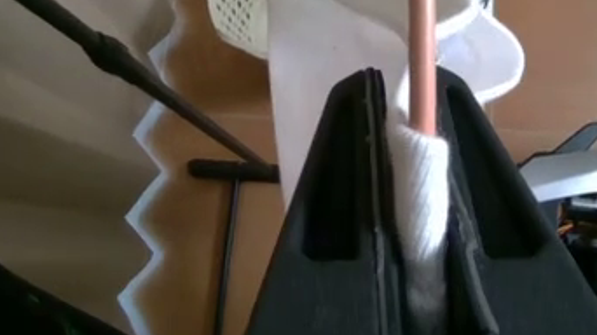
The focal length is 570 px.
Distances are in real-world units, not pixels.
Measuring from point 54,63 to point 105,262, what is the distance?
0.458m

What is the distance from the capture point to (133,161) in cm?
129.3

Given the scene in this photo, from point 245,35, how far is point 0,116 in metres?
0.450

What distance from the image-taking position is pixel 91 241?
117.7 centimetres

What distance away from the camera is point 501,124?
47.80 inches

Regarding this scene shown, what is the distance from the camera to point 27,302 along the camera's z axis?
547mm

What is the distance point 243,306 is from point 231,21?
626mm

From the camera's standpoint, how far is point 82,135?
1083 millimetres

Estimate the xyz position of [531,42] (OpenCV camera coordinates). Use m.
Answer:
(0.537, -0.285, 1.232)

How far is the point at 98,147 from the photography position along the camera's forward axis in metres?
1.145

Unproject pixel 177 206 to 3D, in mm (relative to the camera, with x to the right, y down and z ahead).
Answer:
(-281, 91, 1388)

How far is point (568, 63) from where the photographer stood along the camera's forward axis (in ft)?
3.944

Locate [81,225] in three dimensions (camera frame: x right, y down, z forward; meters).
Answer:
(-0.409, 0.109, 1.136)

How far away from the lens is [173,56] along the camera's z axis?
1433 mm

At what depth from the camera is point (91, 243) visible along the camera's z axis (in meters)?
1.178

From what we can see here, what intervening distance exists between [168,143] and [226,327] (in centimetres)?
45.3
